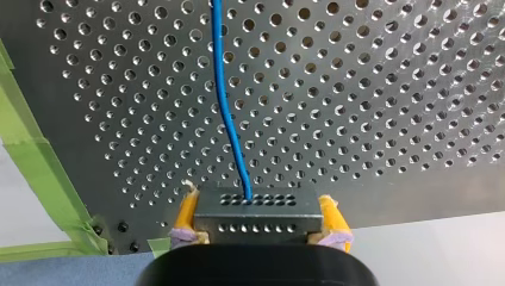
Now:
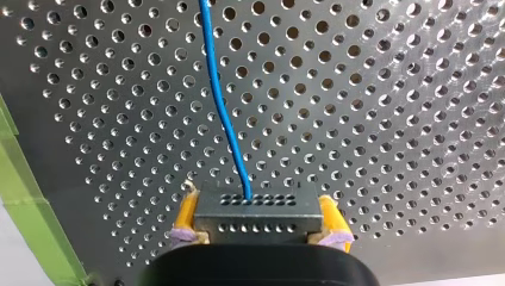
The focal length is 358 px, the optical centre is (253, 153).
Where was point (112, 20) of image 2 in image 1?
out of view
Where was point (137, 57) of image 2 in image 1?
out of view
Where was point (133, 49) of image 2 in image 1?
out of view
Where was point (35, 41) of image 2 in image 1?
out of view
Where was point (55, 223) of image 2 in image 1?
[57, 164]
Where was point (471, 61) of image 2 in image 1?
out of view
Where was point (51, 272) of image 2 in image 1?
[55, 215]
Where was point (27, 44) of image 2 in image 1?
out of view
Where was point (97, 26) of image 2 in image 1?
out of view
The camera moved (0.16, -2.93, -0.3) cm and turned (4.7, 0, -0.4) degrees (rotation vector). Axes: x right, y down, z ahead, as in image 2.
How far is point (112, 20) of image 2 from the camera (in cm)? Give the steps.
In image 1: out of view, so can't triangulate
Estimated depth ≈ 24.8 cm
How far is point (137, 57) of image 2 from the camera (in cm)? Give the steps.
In image 1: out of view, so can't triangulate
Estimated depth ≈ 25.9 cm
